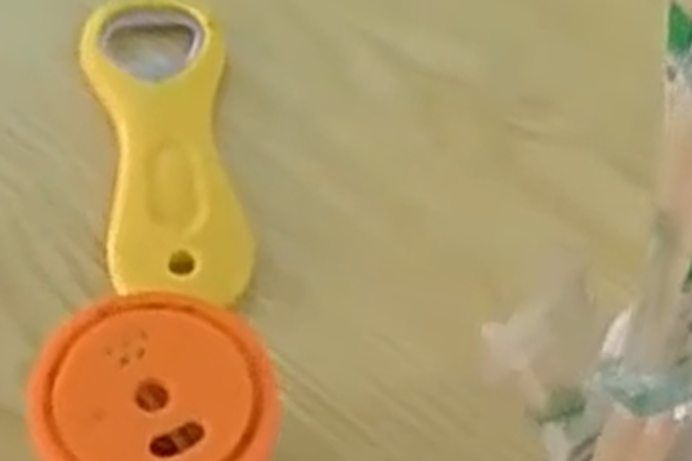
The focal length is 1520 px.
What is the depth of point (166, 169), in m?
0.479
